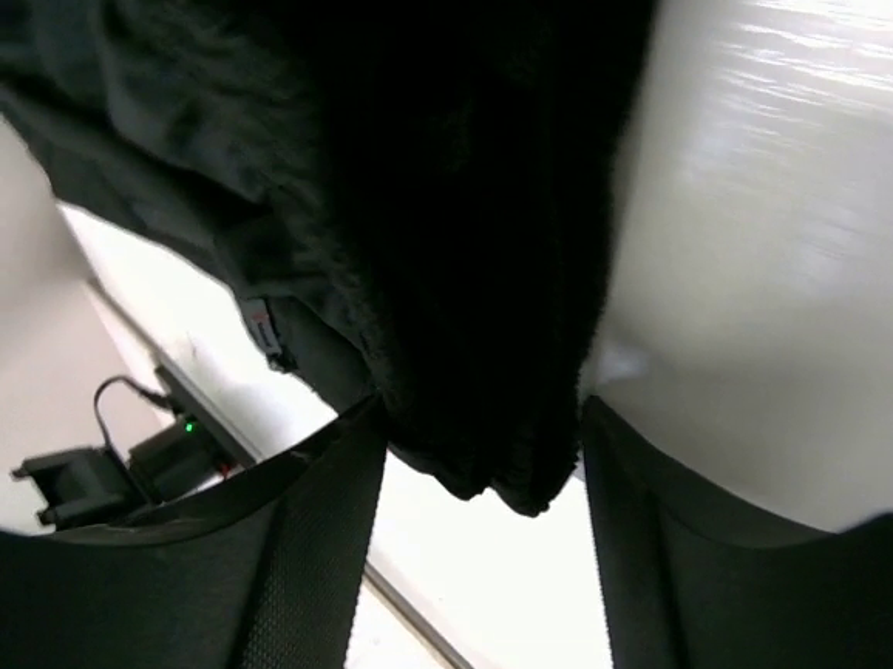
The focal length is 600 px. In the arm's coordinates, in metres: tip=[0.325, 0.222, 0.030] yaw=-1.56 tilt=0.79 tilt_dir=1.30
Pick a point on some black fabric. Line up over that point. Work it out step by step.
Black fabric: at (448, 195)
Where the gripper would land: (482, 413)
Offset right in the picture ≈ -0.001 m
Offset up in the picture ≈ 0.060 m
Picture right, in the arm's axes = (cos(yaw), sin(yaw)) = (cos(-1.56), sin(-1.56)) = (0.011, -1.000)
Picture up, in the arm's axes = (-sin(yaw), cos(yaw)) = (1.000, 0.011)
Move = offset right * picture right + offset up * picture up = -0.001 * (0.011, -1.000) + 0.060 * (1.000, 0.011) = (0.060, 0.002) m
Target = tip + move = (0.325, 0.222) + (0.060, 0.002) = (0.385, 0.224) m
Length of the move = sqrt(0.060^2 + 0.002^2) = 0.060 m
Lined up already (within 0.02 m)? 0.060 >= 0.02, so no
